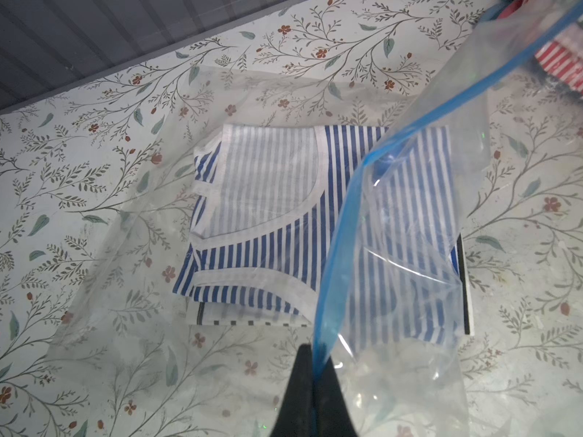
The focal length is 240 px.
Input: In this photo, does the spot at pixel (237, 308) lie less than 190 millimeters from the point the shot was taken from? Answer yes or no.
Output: No
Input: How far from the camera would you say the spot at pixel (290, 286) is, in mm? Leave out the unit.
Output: 259
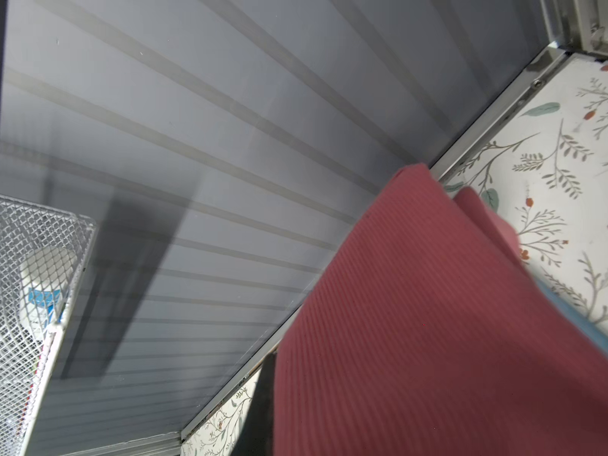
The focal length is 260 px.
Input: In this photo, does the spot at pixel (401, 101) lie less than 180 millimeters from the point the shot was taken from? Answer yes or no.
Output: No
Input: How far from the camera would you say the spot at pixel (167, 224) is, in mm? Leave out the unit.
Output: 282
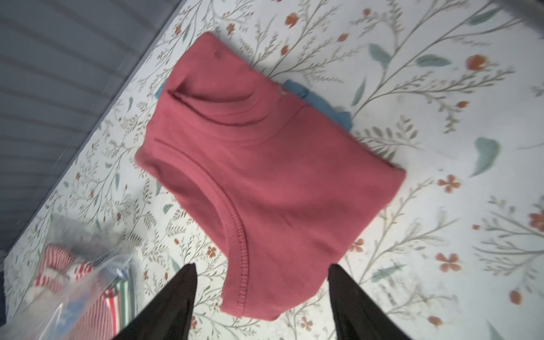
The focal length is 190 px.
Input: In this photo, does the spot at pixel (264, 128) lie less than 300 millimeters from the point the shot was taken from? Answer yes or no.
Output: Yes
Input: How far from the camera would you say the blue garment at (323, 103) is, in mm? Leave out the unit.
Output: 194
